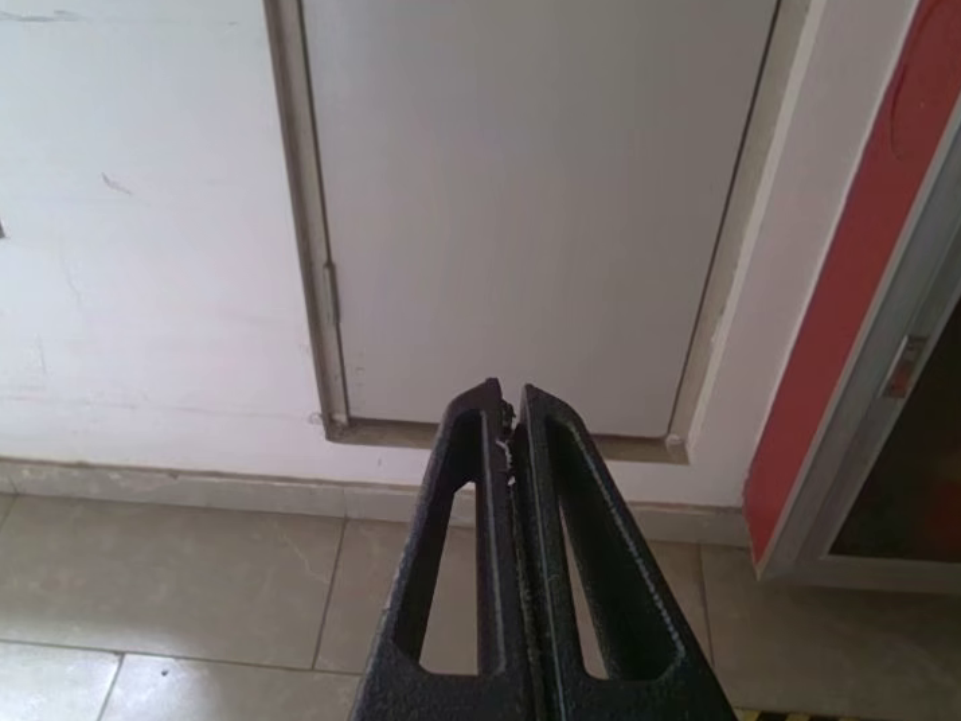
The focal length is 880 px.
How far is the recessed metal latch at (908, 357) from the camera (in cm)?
98.5
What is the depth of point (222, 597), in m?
1.393
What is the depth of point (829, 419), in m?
1.006
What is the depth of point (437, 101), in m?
1.003
